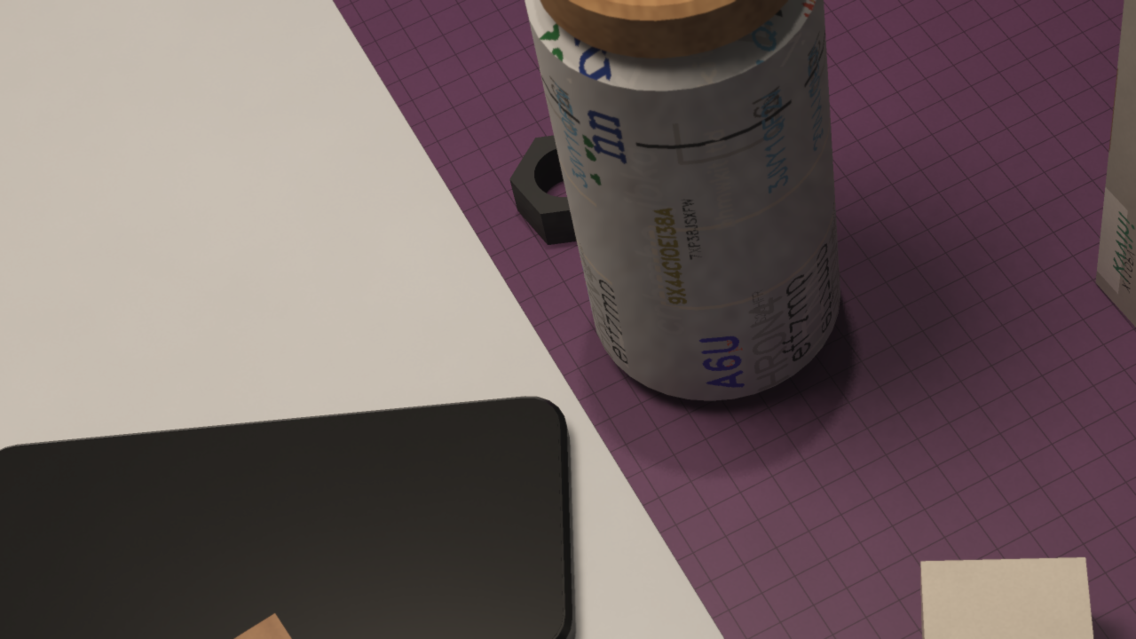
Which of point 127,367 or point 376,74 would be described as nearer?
point 127,367

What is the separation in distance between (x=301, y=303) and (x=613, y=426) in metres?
0.094

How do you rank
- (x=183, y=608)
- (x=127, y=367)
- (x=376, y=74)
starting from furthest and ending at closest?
1. (x=376, y=74)
2. (x=127, y=367)
3. (x=183, y=608)

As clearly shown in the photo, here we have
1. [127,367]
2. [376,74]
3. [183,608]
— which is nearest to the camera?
[183,608]

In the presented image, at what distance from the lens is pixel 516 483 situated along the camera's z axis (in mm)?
530

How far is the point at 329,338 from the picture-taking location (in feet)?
1.878

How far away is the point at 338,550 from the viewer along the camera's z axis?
1.725ft

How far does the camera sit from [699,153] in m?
0.461

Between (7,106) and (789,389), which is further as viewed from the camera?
(7,106)

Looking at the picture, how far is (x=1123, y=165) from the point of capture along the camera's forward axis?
504mm

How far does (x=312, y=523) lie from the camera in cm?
53.1

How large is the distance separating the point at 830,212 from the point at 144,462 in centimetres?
17.9

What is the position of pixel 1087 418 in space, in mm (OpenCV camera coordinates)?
(124, 24, 528)

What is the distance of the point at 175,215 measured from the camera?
23.76 inches

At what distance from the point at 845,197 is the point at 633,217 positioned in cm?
10.9

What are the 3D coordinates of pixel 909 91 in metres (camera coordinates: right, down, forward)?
(0.091, -0.061, 0.593)

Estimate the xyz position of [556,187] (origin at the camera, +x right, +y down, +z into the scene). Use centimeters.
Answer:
(-0.3, -3.5, 59.0)

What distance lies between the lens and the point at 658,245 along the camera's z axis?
48.9 cm

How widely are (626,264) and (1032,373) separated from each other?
109 mm

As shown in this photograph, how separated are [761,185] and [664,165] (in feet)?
0.079

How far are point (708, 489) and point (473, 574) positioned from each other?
0.198 ft

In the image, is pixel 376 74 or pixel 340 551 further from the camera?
pixel 376 74

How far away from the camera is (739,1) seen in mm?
433
